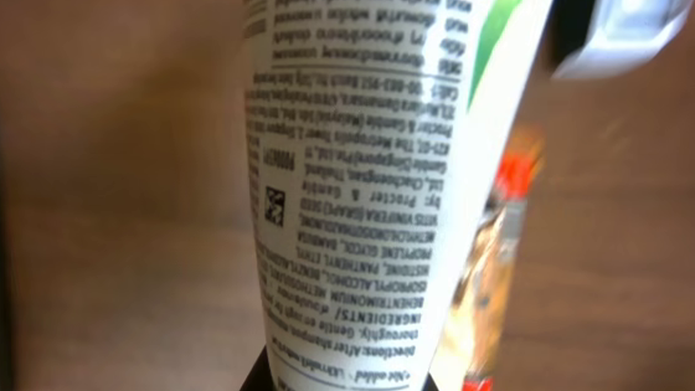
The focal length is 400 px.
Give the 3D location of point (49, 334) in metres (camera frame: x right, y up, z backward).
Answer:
(-0.266, -0.124, -0.343)

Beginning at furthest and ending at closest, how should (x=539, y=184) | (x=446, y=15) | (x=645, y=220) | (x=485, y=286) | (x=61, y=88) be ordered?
1. (x=645, y=220)
2. (x=539, y=184)
3. (x=485, y=286)
4. (x=61, y=88)
5. (x=446, y=15)

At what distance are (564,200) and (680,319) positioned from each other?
0.23 m

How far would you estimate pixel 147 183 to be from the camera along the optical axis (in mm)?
354

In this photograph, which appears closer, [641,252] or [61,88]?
[61,88]

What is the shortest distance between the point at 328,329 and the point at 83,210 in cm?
36.4

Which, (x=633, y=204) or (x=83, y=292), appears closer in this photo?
(x=83, y=292)

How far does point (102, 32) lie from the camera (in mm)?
337

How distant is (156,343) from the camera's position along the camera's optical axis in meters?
0.36

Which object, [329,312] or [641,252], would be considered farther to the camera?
[641,252]

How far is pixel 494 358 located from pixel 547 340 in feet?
0.24

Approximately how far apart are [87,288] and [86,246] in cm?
3.8

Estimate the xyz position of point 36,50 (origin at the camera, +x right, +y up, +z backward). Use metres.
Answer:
(-0.261, 0.122, -0.327)

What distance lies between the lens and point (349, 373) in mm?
61

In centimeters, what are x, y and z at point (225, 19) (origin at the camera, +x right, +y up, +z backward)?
(-11.0, 15.9, -36.0)

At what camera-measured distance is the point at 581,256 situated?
466 mm

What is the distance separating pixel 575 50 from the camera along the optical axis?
0.40 meters

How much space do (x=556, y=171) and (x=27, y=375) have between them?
1.830ft

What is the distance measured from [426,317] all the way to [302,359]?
0.02 metres

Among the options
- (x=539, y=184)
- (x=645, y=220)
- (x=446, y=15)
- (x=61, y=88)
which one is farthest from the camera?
(x=645, y=220)

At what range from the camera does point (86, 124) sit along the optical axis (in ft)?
1.11

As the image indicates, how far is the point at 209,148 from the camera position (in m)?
0.36

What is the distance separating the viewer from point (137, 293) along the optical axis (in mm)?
358
